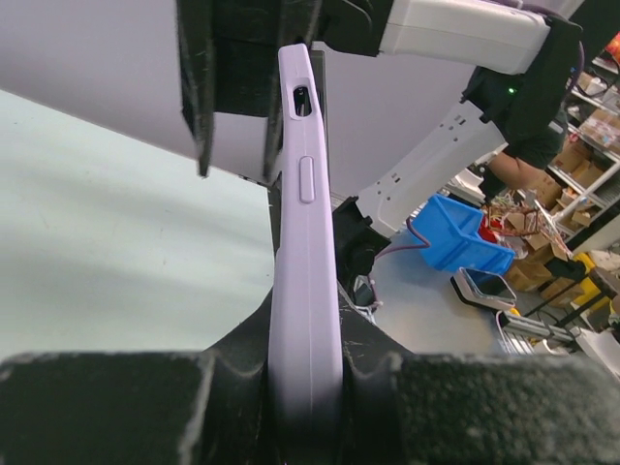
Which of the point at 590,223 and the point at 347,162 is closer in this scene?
the point at 347,162

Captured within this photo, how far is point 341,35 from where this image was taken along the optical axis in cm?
31.3

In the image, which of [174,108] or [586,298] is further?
[586,298]

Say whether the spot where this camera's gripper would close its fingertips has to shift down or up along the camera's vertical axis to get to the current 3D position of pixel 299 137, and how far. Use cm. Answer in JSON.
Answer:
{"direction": "up", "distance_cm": 4.6}

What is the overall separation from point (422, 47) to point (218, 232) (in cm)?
38.2

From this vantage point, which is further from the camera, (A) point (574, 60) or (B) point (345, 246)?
(B) point (345, 246)

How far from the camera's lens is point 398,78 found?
0.733m

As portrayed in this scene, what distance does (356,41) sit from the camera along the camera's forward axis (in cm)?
32.2

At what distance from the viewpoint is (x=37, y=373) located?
33mm

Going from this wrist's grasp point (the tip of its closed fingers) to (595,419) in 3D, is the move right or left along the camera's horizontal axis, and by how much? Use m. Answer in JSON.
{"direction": "right", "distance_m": 0.025}

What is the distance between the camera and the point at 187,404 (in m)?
0.032

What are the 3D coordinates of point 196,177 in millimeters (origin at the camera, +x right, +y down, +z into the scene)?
(-207, -101, 666)

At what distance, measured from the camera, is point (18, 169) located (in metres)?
0.477

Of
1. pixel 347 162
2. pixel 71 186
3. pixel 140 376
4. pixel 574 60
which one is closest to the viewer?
pixel 140 376

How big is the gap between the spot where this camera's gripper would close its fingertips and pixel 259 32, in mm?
177

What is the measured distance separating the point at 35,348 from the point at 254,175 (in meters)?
0.551

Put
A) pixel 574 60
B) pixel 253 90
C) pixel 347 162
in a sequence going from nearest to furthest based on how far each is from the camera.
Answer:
pixel 253 90 < pixel 574 60 < pixel 347 162

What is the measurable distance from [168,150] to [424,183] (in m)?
0.497

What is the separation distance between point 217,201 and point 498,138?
1.426ft

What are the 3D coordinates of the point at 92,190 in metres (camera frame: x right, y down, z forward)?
(-0.303, -0.062, 0.515)

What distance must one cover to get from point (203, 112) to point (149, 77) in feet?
1.768

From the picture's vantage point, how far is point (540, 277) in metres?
3.441

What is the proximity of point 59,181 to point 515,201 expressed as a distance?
4162 millimetres

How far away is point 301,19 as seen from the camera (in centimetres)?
22.6

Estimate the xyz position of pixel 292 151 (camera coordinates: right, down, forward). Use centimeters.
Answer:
(-0.6, -2.4, 10.8)

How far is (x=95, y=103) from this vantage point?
0.665m

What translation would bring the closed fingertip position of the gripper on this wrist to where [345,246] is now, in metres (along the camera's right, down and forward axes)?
(0.046, -0.002, 0.376)
